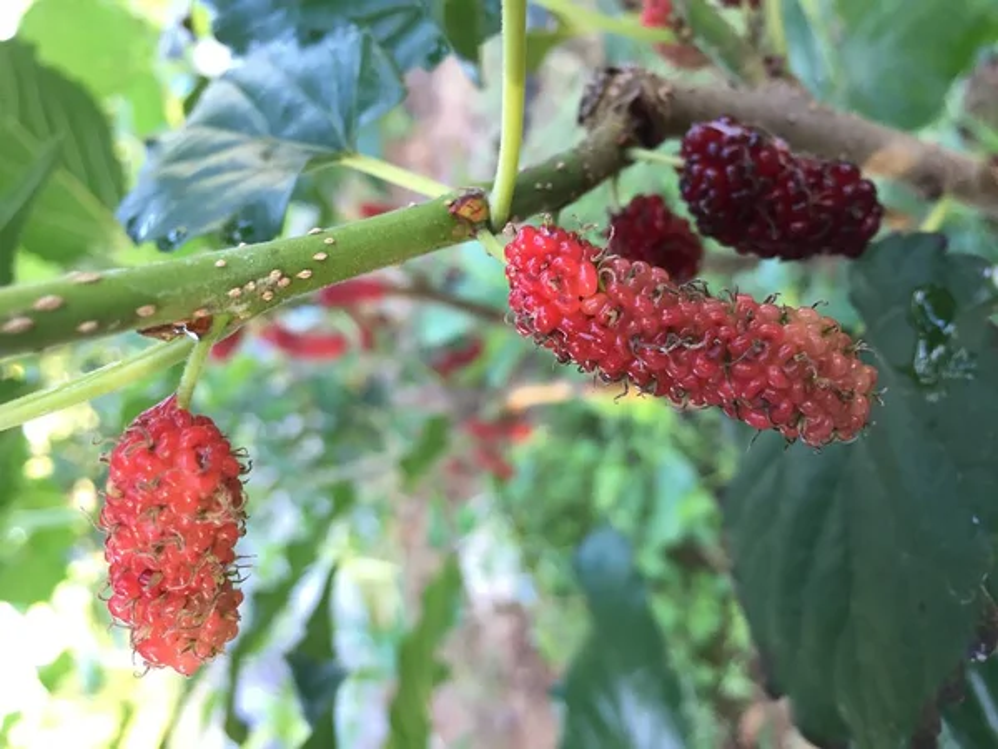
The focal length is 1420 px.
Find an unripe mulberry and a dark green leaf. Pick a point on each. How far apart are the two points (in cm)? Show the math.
Unripe mulberry: at (689, 340), depth ≈ 12.5 cm
Dark green leaf: at (261, 137), depth ≈ 17.4 cm
Gap in the image plane ≈ 5.3 cm
Depth gap = 17.4 - 12.5 = 4.9 cm
Straight-line distance = √(gap in the image plane² + depth gap²) = √(5.3² + 4.9²) = 7.2 cm
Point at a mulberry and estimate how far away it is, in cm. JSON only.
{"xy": [173, 536], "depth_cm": 12.7}
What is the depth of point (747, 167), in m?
0.155
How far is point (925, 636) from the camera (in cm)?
15.2
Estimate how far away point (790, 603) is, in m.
0.171
